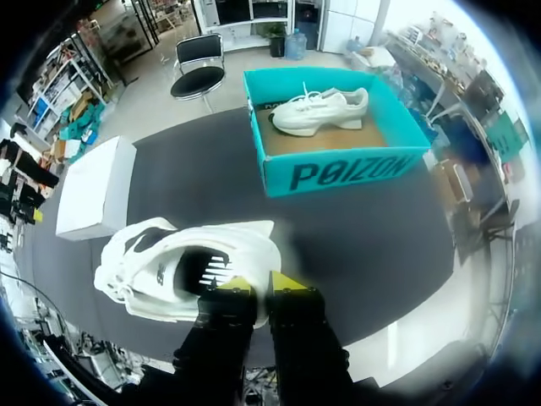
Need the closer of the spot at pixel <203, 156> and the spot at pixel <368, 268> to the camera.
the spot at pixel <368, 268>
Give me the depth of the spot at pixel <378, 254>. [meters] Roughly is fine.
0.35 m
Work out which of the spot at pixel <157, 77> and the spot at pixel <232, 291> is closer to the camera.
the spot at pixel <232, 291>
From where this photo was taken, how far away is the spot at pixel <234, 53>? [meters] Roughly is fine.
1.92 m
Along the viewing direction, how far away is the spot at pixel <170, 102>? [meters] Roughly is fine.
1.65 m
Any idea how far the spot at pixel <203, 156> is from the spot at pixel <170, 102>? [meters] Roughly is fine.
1.87 m
